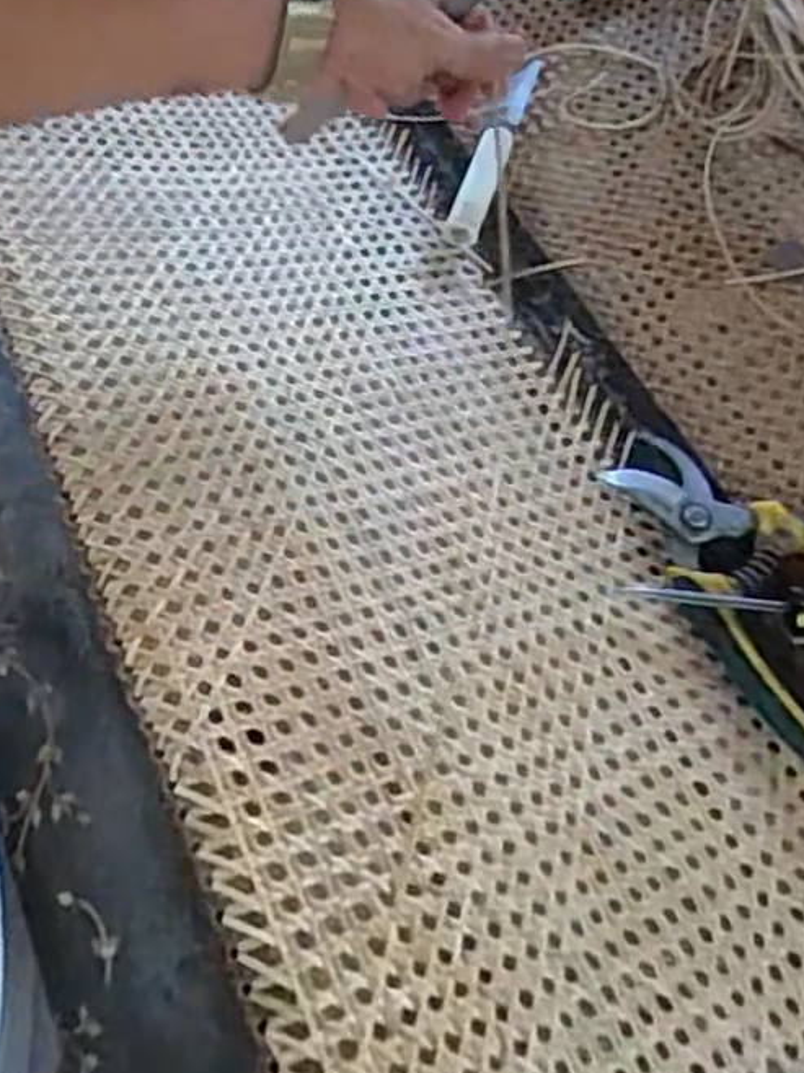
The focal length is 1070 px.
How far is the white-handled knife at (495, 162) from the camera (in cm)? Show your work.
Edge pixels: (529, 60), (457, 246)
Actual span across the line of sight ≈ 13.5 cm
Apparent span = √((529 − 457)² + (246 − 60)²) = 199 px
Depth = focal length × actual span / apparent span = 1070 × 13.5 / 199 = 72.6 cm
